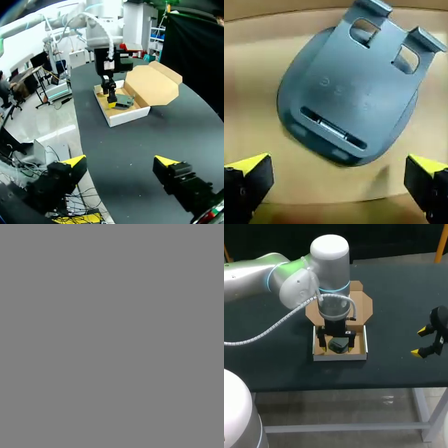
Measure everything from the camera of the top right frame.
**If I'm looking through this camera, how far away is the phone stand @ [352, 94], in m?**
Its depth is about 0.10m.

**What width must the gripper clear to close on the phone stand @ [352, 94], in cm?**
The phone stand @ [352, 94]: about 8cm.

